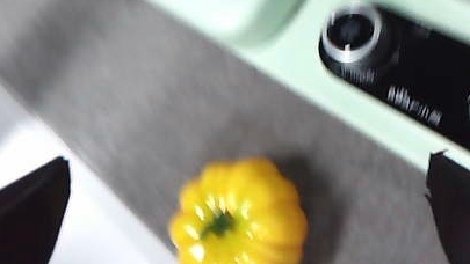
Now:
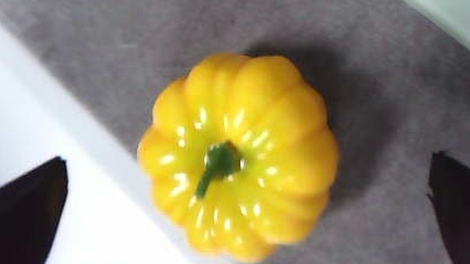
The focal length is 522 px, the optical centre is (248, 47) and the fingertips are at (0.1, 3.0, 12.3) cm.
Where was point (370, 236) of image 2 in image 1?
out of view
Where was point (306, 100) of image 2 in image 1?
[278, 181]
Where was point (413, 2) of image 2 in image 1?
[339, 115]
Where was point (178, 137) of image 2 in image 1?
[195, 212]
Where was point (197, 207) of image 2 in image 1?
[207, 262]
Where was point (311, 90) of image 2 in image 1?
[283, 177]
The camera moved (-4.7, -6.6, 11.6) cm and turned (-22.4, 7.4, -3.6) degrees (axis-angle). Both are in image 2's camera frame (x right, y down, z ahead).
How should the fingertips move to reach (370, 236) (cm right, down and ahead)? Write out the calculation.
Match in image 1: out of view, so can't triangulate
Depth by eye ≈ 23.2 cm
Right of the camera = (x − centre x) × depth ÷ focal length = (370 − 248) × 23.2 ÷ 522 = 5.4 cm
Down from the camera = (y − centre y) × depth ÷ focal length = (236 − 47) × 23.2 ÷ 522 = 8.4 cm
Offset = (right, down, depth) − fingertips = (5.4, 8.4, 23.2) − (0.1, 3.0, 12.3) = (5.3, 5.4, 10.9) cm
Between the fingers? no
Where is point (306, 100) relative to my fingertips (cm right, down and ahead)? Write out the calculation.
Match in image 1: (278, 181)
Lens distortion: small
Corrected for the turn = (278, 181) rotated by (22.4, -7.4, 3.6) degrees = (208, -27)
Shift in y = -27 − 100 = -127 px
Pixels from centre = -27 − 47 = -74 px
Depth = (focal length × move down − pixels from centre × move ahead) ÷ shift = (522 × (-6.6) − (-74) × 11.6) ÷ (-127) = (-3445.2 − (-858.4)) ÷ (-127) = -2586.8 ÷ (-127) = 20.4 cm
Right of the camera = (x − centre x) × depth ÷ focal length = (306 − 248) × 20.4 ÷ 522 = 2.3 cm
Down from the camera = (y − centre y) × depth ÷ focal length = (100 − 47) × 20.4 ÷ 522 = 2.1 cm
Offset = (right, down, depth) − fingertips = (2.3, 2.1, 20.4) − (0.1, 3.0, 12.3) = (2.2, -0.9, 8.1) cm
Between the fingers? no
